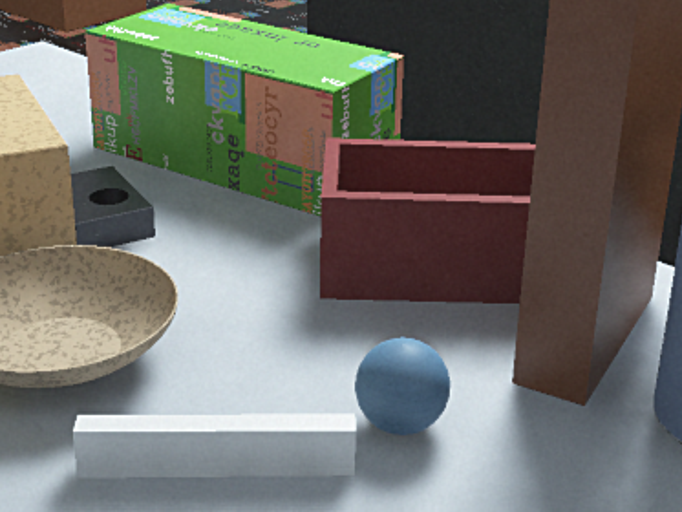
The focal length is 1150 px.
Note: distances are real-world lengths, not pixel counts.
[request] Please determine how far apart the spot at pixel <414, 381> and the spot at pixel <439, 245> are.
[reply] ~11.9 centimetres.
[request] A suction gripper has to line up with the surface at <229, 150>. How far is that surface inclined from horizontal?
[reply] ~90°.
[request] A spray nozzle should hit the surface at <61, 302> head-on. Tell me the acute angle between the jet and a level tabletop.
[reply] ~59°.
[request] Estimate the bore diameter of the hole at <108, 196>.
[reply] ~2.2 centimetres.
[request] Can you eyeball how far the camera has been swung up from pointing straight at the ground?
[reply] ~62°.
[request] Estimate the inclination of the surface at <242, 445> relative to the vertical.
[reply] ~0°.
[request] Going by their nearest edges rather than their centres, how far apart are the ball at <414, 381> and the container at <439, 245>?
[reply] ~8.3 centimetres.
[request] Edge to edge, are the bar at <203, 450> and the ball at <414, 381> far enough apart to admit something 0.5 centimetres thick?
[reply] Yes.
